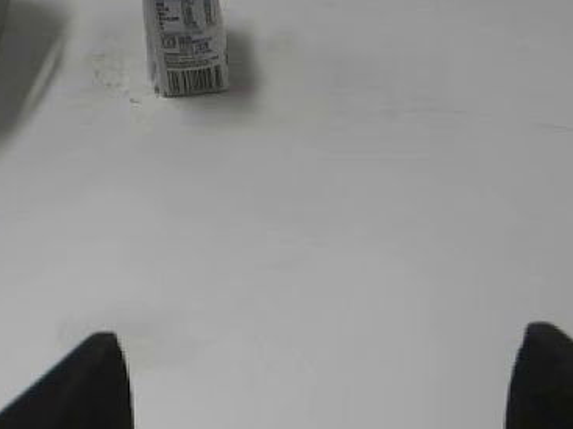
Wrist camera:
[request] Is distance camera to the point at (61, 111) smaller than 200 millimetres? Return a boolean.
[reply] false
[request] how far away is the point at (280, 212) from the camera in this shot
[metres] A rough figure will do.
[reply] Estimated at 0.41 metres.
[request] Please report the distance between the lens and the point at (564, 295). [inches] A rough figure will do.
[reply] The camera is 15 inches from the point at (564, 295).
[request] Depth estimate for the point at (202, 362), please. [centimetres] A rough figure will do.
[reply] 35 centimetres from the camera.
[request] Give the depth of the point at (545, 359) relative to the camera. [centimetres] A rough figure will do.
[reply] The point at (545, 359) sits about 10 centimetres away.
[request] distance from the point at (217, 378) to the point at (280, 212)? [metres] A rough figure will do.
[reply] It comes to 0.10 metres.
